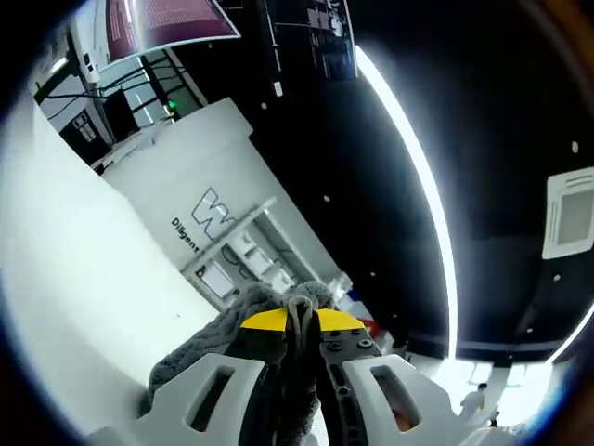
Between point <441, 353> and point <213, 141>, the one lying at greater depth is point <441, 353>.
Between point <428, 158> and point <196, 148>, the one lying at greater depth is point <196, 148>.
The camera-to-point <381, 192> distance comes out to 2.4 meters.
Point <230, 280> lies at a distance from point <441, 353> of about 6.3 meters.
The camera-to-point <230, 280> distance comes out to 2.2 meters.
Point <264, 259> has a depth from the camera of 2.4 meters.
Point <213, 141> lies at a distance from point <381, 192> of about 2.3 meters.
